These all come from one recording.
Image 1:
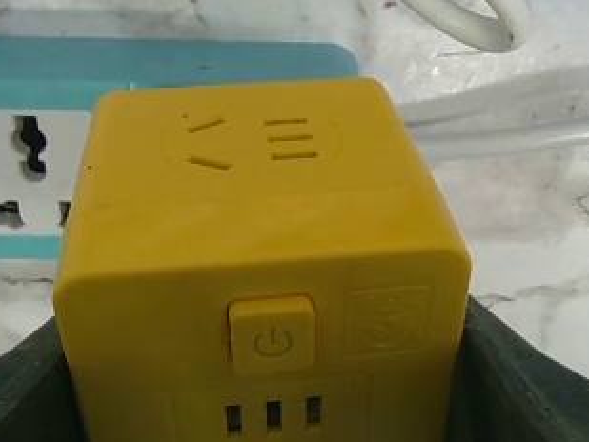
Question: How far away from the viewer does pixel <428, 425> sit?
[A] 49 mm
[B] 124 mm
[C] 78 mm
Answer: B

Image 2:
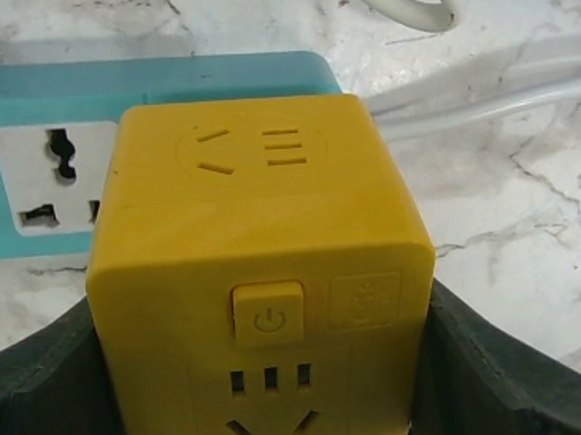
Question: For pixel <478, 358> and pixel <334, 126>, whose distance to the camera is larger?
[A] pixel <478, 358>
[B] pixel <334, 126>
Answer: B

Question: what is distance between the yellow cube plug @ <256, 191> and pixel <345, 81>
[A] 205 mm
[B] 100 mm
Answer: B

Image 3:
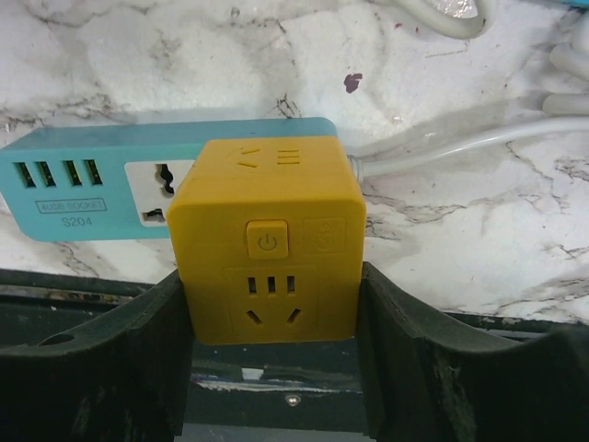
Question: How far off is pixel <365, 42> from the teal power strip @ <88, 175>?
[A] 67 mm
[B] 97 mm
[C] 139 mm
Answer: C

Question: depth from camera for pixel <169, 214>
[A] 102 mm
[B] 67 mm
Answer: A

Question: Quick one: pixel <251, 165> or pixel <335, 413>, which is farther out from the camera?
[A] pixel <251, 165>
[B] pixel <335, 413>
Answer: B

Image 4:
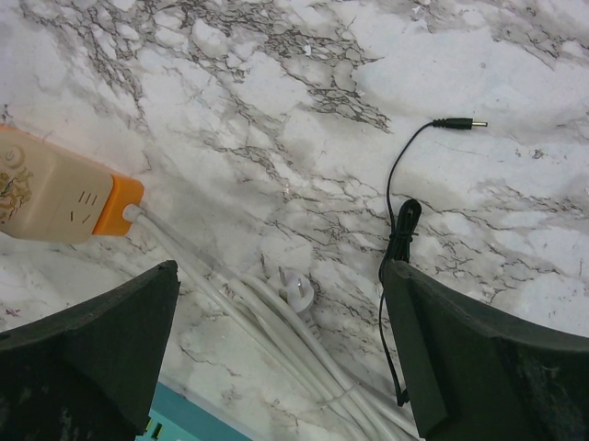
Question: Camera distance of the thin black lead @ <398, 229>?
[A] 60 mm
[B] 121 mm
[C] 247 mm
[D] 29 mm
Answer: C

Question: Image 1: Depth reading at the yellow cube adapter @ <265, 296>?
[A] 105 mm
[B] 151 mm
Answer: A

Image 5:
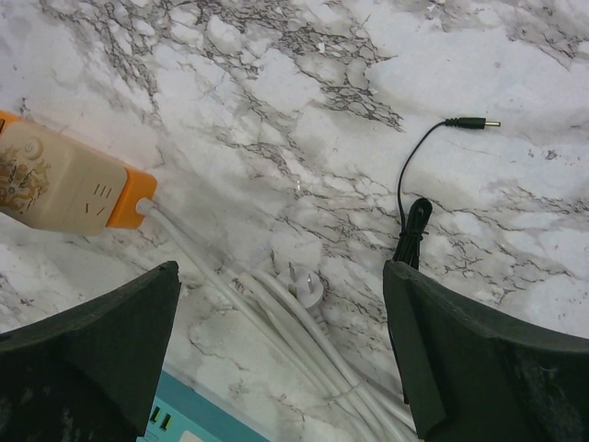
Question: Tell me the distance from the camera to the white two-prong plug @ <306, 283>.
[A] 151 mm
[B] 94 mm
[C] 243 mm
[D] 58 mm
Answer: C

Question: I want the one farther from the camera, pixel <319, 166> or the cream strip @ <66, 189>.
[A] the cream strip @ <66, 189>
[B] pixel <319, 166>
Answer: B

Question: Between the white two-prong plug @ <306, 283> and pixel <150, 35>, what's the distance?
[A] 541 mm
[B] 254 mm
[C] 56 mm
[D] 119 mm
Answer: B

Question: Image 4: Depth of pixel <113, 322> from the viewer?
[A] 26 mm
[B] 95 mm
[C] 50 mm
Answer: B

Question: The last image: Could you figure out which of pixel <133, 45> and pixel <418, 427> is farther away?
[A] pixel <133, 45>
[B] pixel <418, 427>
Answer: A

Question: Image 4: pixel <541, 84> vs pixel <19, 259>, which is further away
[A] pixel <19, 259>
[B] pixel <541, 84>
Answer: A

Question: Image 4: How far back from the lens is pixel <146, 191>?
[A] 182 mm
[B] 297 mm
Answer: B

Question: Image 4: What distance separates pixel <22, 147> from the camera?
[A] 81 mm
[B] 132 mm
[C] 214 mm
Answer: C

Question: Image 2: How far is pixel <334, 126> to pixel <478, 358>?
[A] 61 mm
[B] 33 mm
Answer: A

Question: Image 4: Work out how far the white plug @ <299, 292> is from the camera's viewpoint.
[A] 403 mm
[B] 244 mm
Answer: B

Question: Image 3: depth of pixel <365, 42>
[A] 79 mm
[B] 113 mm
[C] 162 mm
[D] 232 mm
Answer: C

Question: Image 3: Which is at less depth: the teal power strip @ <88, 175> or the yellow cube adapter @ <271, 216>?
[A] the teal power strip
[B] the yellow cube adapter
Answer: B

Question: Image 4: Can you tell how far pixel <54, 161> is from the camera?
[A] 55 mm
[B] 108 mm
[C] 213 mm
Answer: C

